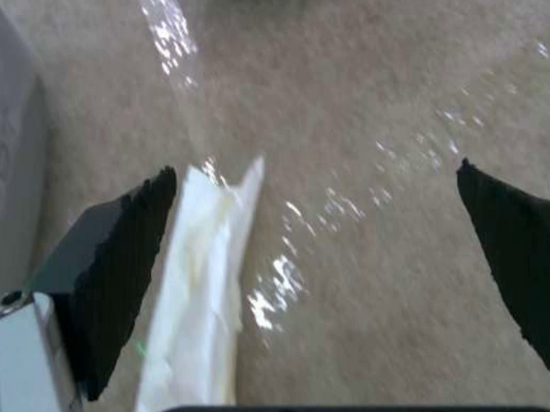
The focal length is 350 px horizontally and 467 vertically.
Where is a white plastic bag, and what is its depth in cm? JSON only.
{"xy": [189, 366], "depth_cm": 21.6}
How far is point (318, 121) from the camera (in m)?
0.330
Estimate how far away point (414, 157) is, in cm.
30.4
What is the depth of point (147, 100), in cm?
35.6
